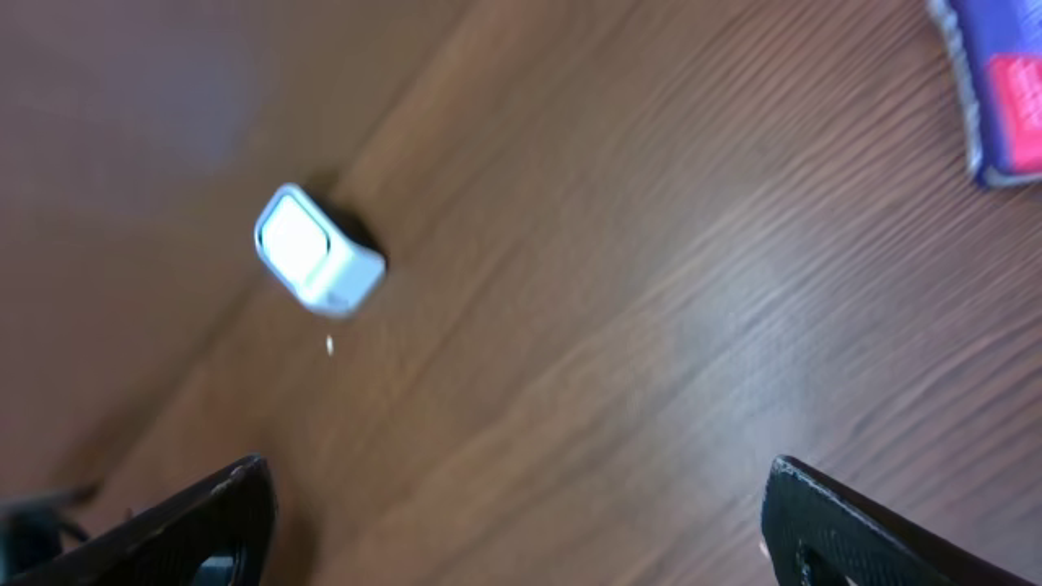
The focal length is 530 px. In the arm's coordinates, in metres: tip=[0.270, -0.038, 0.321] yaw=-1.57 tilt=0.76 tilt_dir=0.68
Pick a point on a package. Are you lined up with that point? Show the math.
Package: pixel (989, 26)
Spot straight below the gripper: (758, 395)
Offset right in the image ≈ 0.140 m
Offset up in the image ≈ 0.218 m
Image right, in the arm's axes = (cos(yaw), sin(yaw)) = (cos(-1.57), sin(-1.57)) = (0.001, -1.000)
Image up, in the arm's axes = (-sin(yaw), cos(yaw)) = (1.000, 0.001)
Move = offset right × image right + offset up × image up = 0.140 × (0.001, -1.000) + 0.218 × (1.000, 0.001) = (0.218, -0.140) m
New position = tip + move = (0.270, -0.038) + (0.218, -0.140) = (0.488, -0.178) m
Distance to move = √(0.218² + (-0.140)²) = 0.259 m
Lined up (within 0.02 m)? 0.259 ≥ 0.02, so no
